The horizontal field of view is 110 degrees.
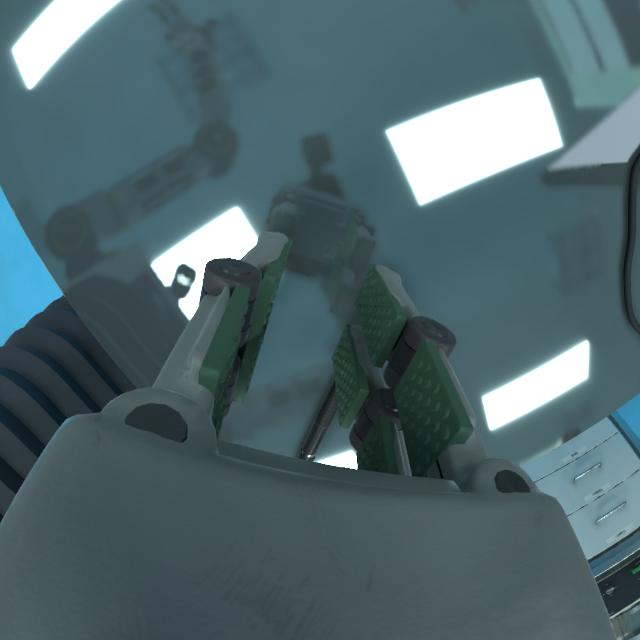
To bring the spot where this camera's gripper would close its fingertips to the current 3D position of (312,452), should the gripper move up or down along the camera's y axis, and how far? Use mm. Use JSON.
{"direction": "down", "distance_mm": 89}

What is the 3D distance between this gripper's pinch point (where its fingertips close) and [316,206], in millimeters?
57

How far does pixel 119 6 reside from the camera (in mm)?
90

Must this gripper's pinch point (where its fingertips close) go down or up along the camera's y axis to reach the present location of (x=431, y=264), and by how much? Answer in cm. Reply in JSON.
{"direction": "up", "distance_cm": 2.9}

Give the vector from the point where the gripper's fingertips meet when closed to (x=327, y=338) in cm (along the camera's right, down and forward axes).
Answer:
(0.7, 0.9, 5.2)

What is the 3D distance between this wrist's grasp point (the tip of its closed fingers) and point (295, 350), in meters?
0.059

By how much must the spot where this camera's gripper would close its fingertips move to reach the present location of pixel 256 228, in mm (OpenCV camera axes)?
(-28, -45, 23)

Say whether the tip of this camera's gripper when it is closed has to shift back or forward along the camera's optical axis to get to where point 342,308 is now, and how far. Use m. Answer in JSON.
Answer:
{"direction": "forward", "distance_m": 0.044}

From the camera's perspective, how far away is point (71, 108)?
0.376 feet

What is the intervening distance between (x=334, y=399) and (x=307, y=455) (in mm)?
54

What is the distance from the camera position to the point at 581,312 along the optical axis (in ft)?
0.576

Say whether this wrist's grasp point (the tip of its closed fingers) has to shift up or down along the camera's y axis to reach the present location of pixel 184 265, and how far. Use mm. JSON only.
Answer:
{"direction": "up", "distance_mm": 29}

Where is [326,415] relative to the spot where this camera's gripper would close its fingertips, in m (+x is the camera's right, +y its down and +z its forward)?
(0.007, 0.057, 0.067)

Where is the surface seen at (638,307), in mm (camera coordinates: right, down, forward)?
(248, -10, 174)

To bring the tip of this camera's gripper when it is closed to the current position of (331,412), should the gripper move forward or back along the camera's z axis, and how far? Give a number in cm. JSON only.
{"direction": "forward", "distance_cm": 6.6}

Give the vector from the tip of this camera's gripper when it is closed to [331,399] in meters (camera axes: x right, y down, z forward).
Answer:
(0.009, 0.046, 0.062)

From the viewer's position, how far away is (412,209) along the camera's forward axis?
14.8 cm

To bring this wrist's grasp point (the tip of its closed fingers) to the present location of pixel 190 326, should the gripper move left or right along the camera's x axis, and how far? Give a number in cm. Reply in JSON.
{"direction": "left", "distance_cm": 2.5}
